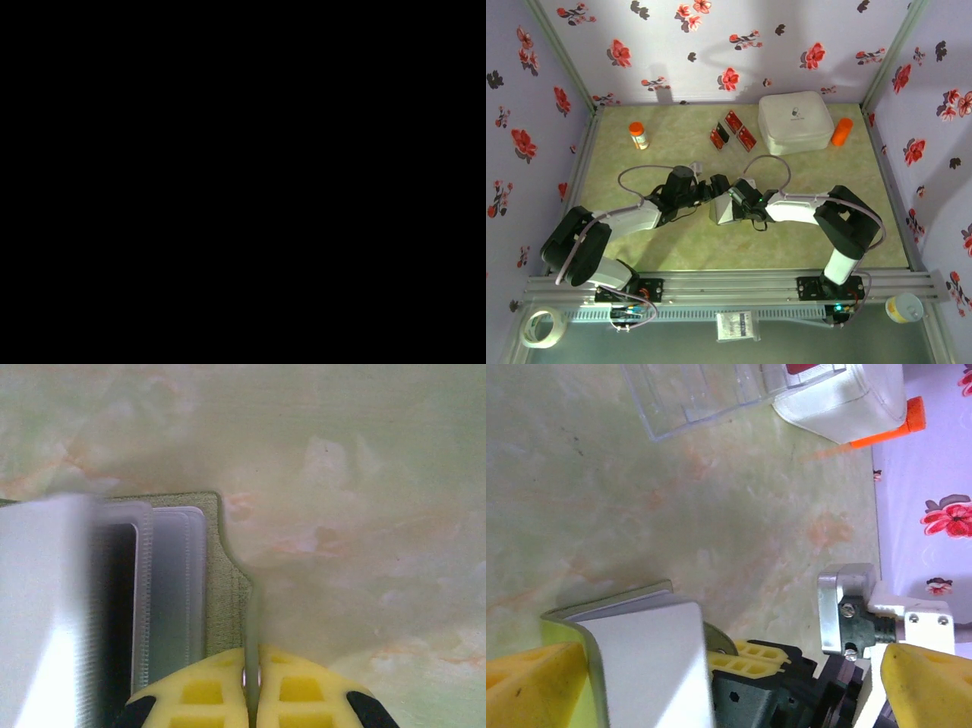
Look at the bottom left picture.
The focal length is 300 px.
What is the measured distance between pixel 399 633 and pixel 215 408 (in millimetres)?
94

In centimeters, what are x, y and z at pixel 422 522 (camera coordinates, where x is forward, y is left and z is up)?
(8.9, -5.4, 0.7)

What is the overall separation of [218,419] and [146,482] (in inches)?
1.32

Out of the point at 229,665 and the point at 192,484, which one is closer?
the point at 229,665

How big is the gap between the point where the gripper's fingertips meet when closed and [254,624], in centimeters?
1.2

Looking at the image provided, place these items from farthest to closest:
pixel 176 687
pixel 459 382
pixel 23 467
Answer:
pixel 23 467 → pixel 459 382 → pixel 176 687

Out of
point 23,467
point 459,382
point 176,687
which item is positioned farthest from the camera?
point 23,467

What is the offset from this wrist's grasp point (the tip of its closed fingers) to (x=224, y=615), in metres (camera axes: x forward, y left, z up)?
(0.004, 0.009, 0.014)

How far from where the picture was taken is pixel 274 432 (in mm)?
98

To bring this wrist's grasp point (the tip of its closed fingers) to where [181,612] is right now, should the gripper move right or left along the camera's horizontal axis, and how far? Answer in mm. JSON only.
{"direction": "left", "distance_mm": 22}

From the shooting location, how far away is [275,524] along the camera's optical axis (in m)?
0.10

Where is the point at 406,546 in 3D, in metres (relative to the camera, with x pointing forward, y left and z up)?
(0.090, -0.049, 0.000)

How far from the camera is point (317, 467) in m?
0.10

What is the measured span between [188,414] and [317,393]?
0.04m

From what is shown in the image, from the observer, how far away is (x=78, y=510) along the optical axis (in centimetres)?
8.7

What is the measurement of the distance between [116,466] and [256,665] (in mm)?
84

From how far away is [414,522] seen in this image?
0.09m

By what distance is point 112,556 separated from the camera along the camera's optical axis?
0.295 ft

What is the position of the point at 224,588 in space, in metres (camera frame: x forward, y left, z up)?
(0.097, 0.007, -0.014)

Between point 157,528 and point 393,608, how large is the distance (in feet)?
0.26

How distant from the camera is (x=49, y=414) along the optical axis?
11.2 cm

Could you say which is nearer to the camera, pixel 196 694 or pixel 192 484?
pixel 196 694

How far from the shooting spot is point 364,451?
9.3 cm

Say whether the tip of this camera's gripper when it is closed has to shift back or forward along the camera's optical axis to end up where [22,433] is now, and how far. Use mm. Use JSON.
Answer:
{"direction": "forward", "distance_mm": 21}

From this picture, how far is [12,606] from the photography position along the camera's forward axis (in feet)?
0.29

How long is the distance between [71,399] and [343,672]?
0.14 meters
